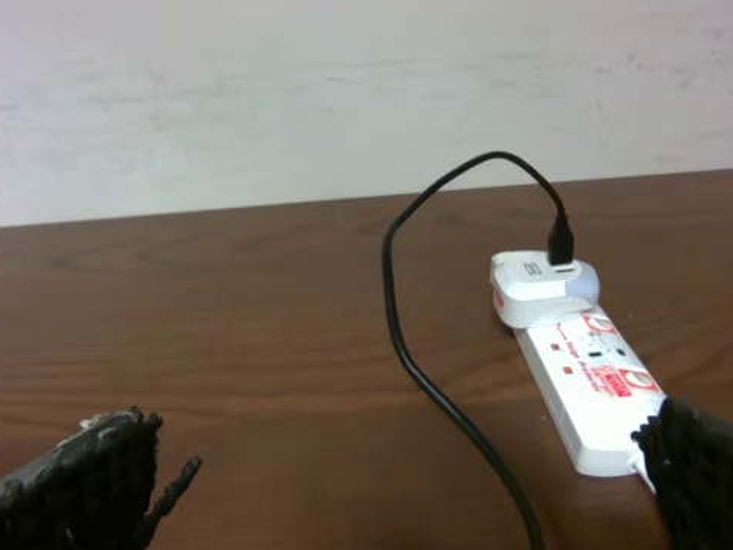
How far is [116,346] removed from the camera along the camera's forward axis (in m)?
0.410

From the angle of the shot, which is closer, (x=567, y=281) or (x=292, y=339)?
(x=567, y=281)

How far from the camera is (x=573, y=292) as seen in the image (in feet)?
1.094

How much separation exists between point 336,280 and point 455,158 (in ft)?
0.802

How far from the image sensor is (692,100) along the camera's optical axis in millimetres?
569

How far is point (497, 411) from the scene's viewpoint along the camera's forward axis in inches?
12.36

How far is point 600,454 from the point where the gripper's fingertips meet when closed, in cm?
21.4

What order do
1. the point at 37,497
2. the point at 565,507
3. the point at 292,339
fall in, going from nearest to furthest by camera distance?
the point at 37,497 < the point at 565,507 < the point at 292,339

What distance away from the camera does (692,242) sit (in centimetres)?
47.1

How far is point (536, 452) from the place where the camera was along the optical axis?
285 millimetres

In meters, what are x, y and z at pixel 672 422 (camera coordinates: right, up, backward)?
(0.052, -0.025, -0.081)

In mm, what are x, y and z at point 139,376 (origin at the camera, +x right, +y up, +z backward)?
(-168, -76, -376)

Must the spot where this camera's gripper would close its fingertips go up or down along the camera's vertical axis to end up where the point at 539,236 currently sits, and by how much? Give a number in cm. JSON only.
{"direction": "up", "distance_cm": 7.5}

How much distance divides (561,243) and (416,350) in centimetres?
13.0

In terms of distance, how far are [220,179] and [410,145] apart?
0.233 m

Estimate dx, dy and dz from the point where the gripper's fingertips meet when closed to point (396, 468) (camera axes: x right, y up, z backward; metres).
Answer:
(0.013, -0.077, -0.191)

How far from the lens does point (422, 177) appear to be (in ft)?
2.020

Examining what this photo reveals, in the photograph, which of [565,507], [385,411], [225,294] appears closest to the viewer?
[565,507]

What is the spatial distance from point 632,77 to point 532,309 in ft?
1.269

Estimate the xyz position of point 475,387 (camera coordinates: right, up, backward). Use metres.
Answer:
(0.074, -0.076, -0.334)

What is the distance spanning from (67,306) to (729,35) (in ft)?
2.452

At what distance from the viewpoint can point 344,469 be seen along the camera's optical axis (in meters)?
0.289

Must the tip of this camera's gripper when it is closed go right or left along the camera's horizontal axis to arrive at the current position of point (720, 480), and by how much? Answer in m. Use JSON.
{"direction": "right", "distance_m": 0.048}

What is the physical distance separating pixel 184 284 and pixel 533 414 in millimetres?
340

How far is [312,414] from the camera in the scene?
12.87 inches

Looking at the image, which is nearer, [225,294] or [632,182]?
[225,294]

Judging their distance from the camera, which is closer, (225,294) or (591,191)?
(225,294)
